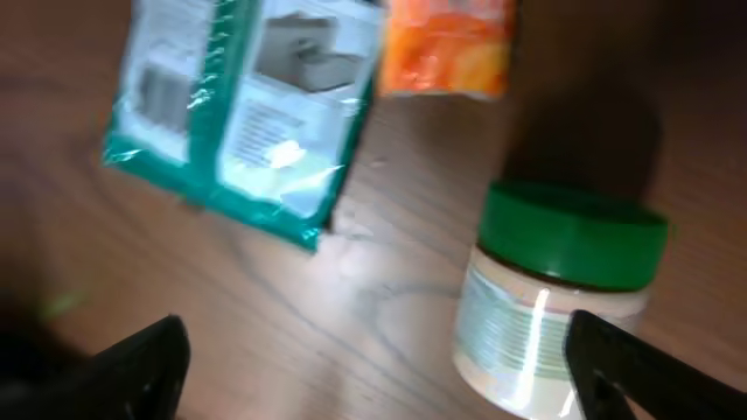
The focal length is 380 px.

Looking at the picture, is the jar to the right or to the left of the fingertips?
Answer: right
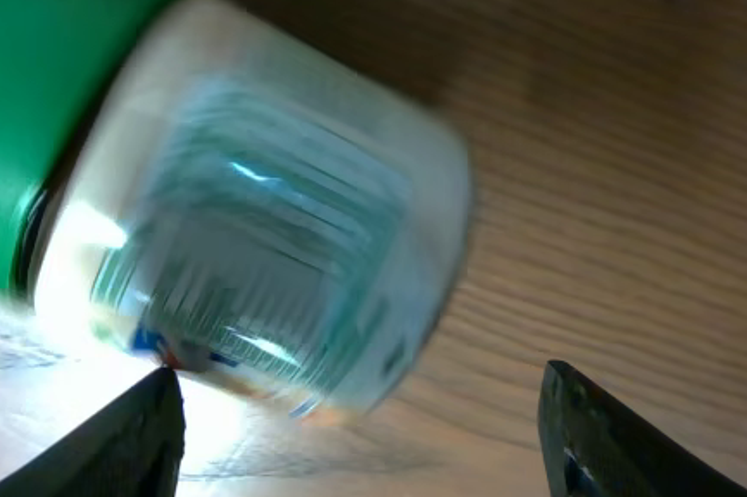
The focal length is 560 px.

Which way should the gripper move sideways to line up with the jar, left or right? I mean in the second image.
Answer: left
